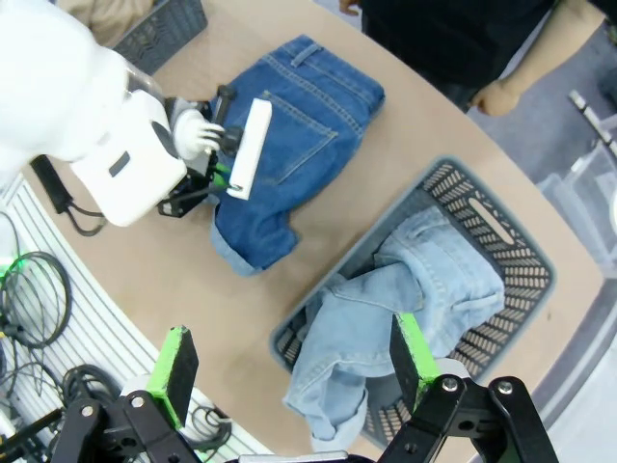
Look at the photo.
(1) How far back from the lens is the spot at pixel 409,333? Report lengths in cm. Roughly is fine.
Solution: 13 centimetres
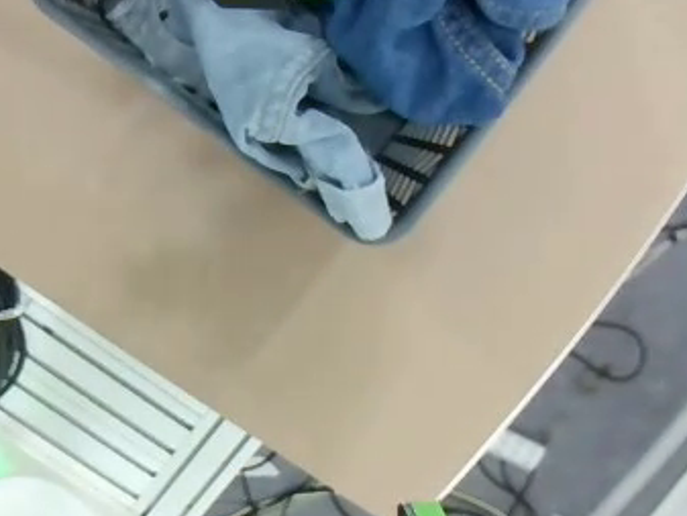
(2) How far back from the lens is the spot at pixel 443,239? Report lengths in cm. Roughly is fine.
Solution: 50 centimetres
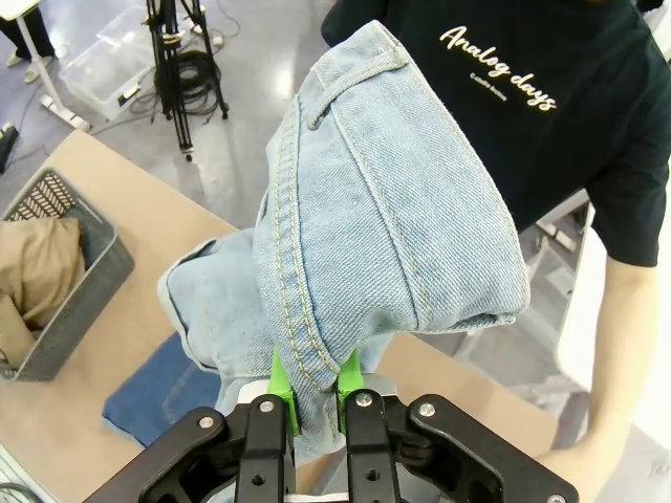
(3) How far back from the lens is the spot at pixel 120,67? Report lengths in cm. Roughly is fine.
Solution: 177 centimetres
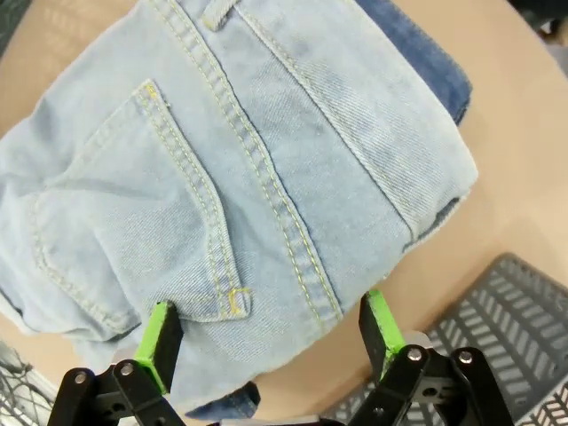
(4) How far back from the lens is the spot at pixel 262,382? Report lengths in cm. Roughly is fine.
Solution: 26 centimetres
